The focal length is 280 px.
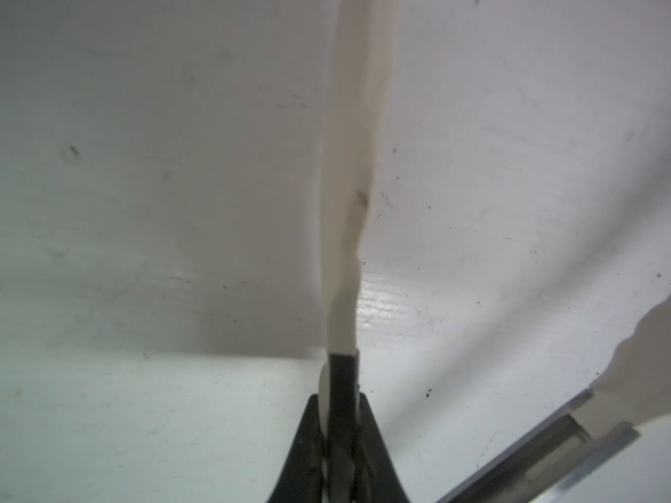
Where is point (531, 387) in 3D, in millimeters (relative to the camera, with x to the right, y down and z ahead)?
(96, 63, 138)

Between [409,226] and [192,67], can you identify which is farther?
[409,226]

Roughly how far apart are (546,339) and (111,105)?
0.579 feet

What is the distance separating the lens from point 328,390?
8.7cm

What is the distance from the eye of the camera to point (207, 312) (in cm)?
9.4

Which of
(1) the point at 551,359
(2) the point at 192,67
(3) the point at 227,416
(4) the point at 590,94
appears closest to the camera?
(2) the point at 192,67

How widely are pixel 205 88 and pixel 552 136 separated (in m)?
0.107

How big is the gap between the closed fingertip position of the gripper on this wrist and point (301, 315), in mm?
31

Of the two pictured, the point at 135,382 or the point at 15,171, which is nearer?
the point at 15,171

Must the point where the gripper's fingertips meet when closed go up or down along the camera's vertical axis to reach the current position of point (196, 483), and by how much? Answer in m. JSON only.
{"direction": "down", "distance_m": 0.041}

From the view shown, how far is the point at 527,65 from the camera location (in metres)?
0.083

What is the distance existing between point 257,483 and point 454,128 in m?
0.156

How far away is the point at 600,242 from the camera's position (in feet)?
0.372

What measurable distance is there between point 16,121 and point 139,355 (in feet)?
0.220

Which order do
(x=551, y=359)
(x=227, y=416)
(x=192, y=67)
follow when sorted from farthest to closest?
(x=551, y=359)
(x=227, y=416)
(x=192, y=67)

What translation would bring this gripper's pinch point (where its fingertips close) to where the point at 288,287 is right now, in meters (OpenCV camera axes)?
(-0.017, -0.038, 0.000)

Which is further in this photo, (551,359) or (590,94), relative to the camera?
(551,359)

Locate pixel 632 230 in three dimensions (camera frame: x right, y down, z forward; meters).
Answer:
(0.122, -0.008, 0.114)

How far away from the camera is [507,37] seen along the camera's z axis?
0.261 feet

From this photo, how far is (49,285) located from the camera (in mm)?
80

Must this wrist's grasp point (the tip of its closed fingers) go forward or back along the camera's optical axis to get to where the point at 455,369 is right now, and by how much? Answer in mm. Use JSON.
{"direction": "forward", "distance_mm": 28}

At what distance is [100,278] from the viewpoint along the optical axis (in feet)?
0.270

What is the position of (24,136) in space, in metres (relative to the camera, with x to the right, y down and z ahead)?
(-0.074, -0.026, 0.068)

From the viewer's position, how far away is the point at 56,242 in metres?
0.077

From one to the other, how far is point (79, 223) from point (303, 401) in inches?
3.69

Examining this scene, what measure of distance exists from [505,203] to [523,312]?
0.049 m

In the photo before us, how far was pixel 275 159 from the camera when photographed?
0.080m
